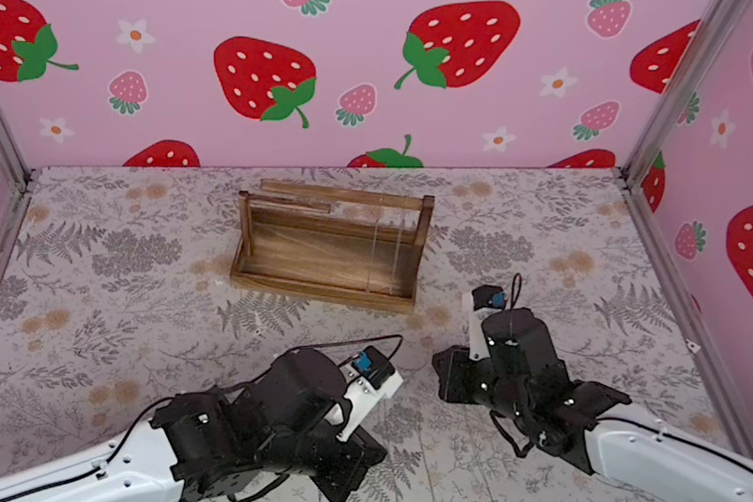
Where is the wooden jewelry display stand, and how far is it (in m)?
(298, 237), 1.134 m
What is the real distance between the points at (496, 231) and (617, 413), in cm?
57.6
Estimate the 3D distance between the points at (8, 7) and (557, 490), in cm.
107.8
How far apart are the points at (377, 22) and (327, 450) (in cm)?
69.1
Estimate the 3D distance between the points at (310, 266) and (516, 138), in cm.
48.2
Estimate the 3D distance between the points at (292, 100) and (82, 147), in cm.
41.6
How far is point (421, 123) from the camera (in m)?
1.193
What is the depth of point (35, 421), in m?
0.929
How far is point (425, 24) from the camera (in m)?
1.044
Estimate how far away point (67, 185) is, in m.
1.225
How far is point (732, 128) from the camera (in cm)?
101.3
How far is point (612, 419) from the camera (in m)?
0.604
